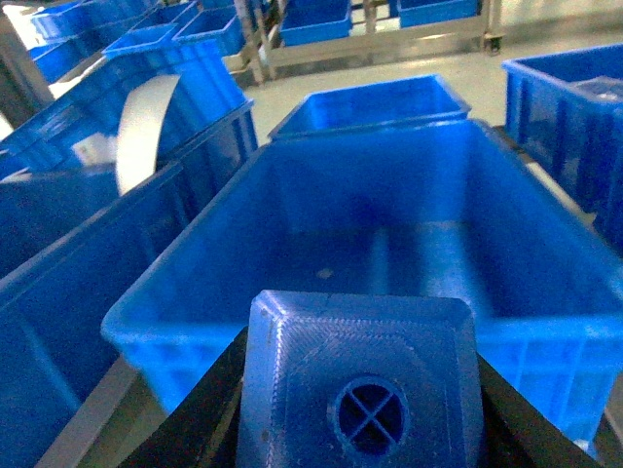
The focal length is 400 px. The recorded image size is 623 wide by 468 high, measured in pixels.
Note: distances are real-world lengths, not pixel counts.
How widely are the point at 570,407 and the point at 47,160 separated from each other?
88.7cm

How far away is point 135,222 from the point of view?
1.735ft

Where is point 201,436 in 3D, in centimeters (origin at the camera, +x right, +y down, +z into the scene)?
(-1.8, 3.0, 6.0)

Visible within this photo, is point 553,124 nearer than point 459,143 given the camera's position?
No

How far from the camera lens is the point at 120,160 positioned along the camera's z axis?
621 mm

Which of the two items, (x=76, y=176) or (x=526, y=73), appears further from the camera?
(x=526, y=73)

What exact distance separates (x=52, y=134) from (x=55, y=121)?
3.0 cm

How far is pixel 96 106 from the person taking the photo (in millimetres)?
667

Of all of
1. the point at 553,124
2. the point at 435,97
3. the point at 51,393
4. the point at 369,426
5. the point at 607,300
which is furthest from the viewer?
the point at 435,97

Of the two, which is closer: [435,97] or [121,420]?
[121,420]

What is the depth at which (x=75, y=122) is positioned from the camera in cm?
69.6

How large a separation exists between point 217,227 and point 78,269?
0.160 m

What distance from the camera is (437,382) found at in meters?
0.064

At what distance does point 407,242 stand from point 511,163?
228mm

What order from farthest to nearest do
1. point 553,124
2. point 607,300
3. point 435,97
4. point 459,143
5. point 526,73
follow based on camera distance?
point 435,97 → point 526,73 → point 553,124 → point 459,143 → point 607,300

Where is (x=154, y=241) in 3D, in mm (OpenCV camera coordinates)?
(-242, -4, 570)

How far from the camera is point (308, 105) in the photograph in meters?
0.968

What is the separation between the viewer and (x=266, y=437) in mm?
63

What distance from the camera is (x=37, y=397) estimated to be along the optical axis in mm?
366

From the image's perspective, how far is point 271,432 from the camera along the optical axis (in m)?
0.063

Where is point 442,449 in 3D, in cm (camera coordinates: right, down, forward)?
(1.9, 3.2, 6.1)

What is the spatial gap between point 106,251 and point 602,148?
25.73 inches

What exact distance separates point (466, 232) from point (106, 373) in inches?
19.99
